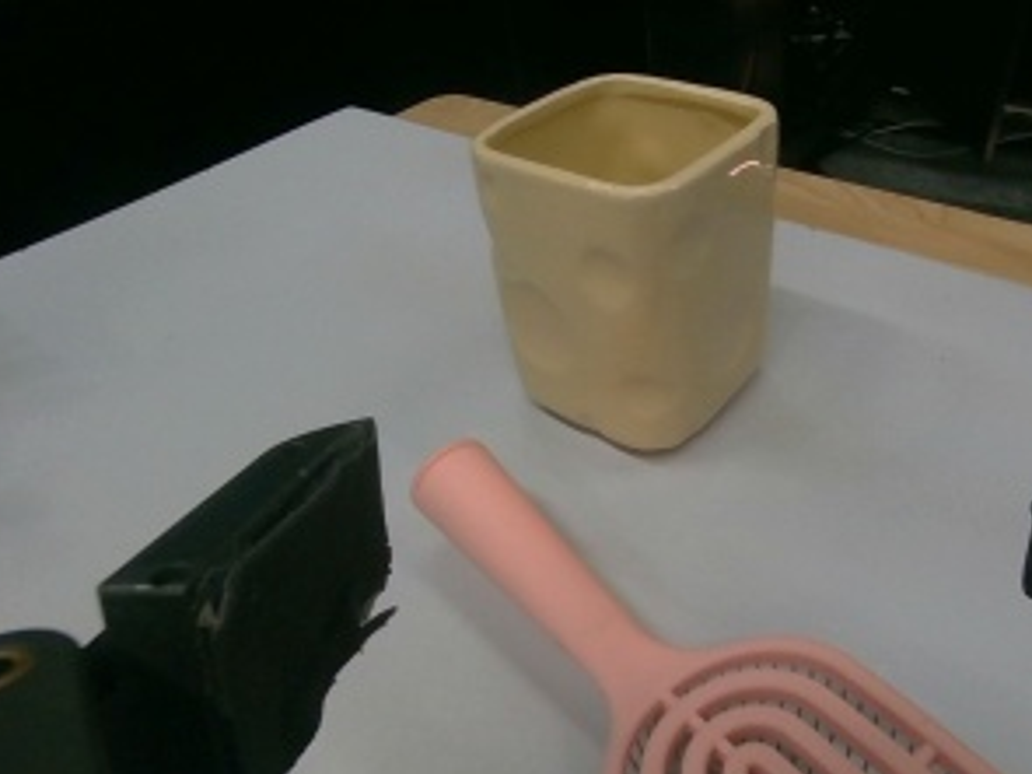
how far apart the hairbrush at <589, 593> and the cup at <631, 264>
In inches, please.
About 3.8 in, straight-line.
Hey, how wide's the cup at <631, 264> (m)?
The cup at <631, 264>: about 0.098 m.
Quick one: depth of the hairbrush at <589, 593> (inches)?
Roughly 8.5 in.
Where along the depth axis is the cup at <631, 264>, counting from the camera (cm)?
Its depth is about 22.7 cm.
